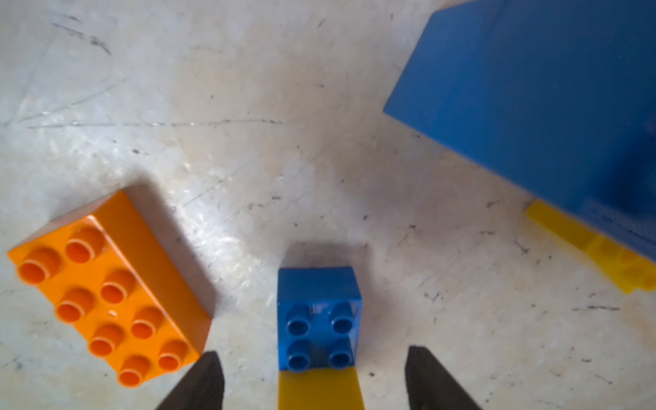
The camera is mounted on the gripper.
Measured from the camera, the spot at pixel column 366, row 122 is 10.9 centimeters away.
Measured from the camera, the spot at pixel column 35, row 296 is 11.7 centimeters away.
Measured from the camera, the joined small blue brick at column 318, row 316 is 11.4 centimeters away.
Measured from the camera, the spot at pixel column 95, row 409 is 14.3 centimeters away.
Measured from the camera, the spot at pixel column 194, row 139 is 10.3 centimeters away.
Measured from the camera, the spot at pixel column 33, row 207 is 10.4 centimeters away.
